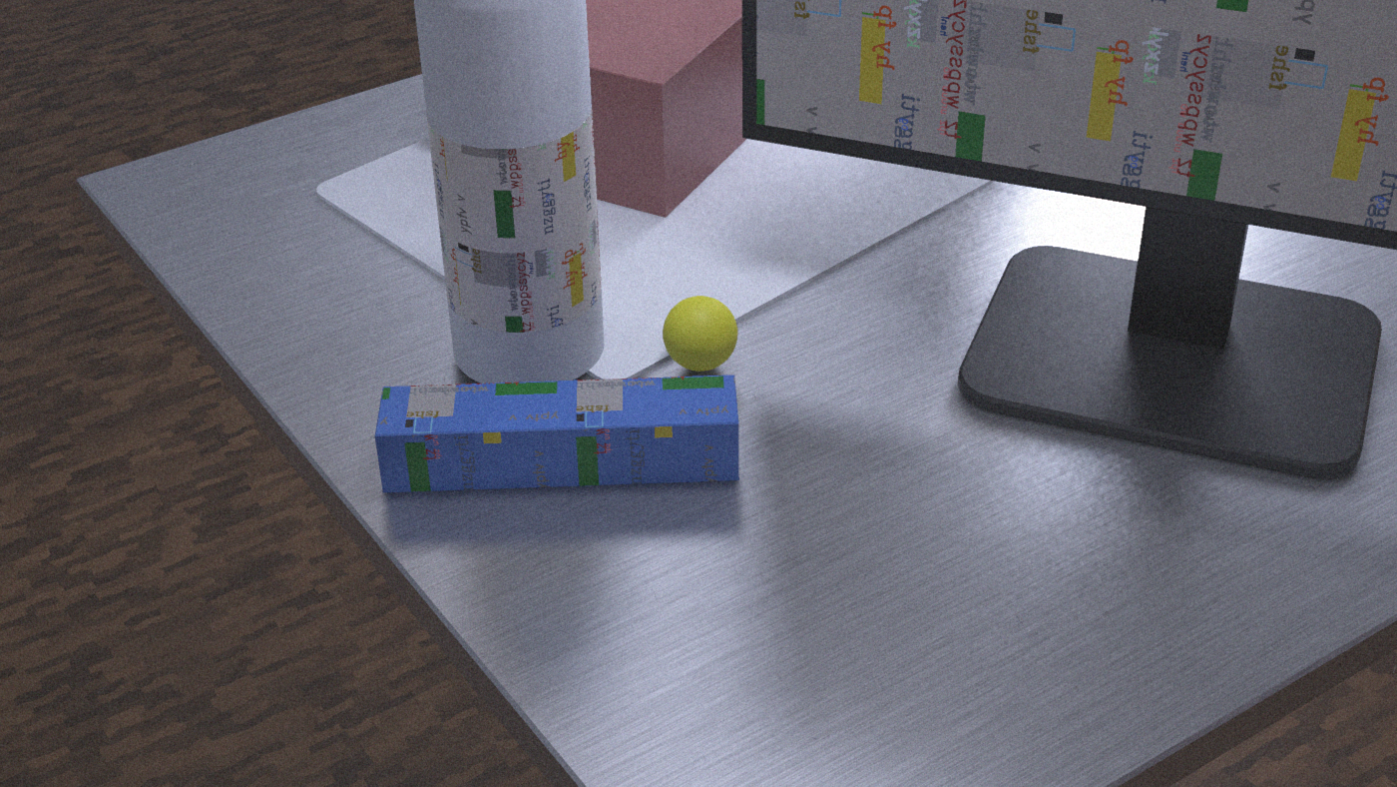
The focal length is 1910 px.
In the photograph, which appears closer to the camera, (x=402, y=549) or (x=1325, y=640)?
(x=1325, y=640)

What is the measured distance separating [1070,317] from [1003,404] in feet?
0.313

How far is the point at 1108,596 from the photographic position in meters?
0.937

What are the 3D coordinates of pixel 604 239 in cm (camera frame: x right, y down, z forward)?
(-6.0, -9.7, 120.5)

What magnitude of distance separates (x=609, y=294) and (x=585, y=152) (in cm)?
15.4

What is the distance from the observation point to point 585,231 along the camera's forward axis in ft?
3.413

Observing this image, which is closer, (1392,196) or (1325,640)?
(1325,640)

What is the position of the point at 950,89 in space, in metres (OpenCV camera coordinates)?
(0.138, -0.166, 1.044)

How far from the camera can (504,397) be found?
1.010 m

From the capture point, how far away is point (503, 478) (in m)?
1.006

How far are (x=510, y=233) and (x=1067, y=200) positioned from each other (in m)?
0.411

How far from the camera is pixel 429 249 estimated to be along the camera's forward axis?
3.933 feet

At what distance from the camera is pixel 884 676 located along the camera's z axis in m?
0.895

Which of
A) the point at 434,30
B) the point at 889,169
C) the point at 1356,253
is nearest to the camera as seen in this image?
the point at 434,30

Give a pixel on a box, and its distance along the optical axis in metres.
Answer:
(558, 433), 0.990 metres

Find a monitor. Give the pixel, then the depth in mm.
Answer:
(1154, 138), 1016 mm

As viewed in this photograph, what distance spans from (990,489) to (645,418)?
0.186 metres

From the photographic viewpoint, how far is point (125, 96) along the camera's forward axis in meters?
3.003

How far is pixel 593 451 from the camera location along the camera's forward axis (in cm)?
99.8
